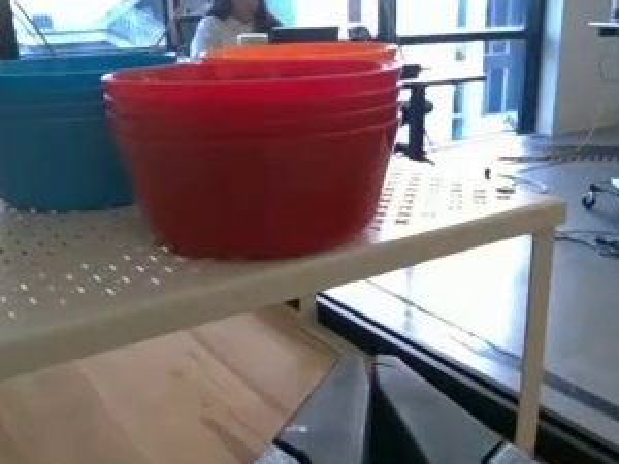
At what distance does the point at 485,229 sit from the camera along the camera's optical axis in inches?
11.73

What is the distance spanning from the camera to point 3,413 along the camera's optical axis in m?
0.429

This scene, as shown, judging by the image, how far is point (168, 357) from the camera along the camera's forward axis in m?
0.501

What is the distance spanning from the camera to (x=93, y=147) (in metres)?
0.312

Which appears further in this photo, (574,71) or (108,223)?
(574,71)

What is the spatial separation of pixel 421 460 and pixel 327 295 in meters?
0.490

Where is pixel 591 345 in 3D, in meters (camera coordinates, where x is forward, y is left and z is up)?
(2.139, -0.910, -0.368)

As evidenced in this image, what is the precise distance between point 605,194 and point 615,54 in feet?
4.074

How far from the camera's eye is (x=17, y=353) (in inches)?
7.62

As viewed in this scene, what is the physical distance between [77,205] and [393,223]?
0.496 ft

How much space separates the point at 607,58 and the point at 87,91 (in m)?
4.736

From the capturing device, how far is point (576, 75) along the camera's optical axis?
14.689 feet

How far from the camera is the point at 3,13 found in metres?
1.543

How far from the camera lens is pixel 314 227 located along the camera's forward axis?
0.248m

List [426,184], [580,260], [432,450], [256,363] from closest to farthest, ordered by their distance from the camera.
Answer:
[432,450] < [426,184] < [256,363] < [580,260]

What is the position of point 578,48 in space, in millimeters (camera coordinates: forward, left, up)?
(4429, -1760, 1197)

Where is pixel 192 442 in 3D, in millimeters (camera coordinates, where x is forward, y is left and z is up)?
(398, 71, -128)

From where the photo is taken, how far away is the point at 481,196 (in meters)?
0.330

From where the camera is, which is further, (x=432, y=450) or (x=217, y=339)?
(x=217, y=339)

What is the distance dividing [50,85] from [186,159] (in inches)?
4.04

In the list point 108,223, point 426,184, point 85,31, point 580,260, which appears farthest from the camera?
point 85,31

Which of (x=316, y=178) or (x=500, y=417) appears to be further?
(x=500, y=417)

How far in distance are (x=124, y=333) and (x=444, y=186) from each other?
8.03 inches
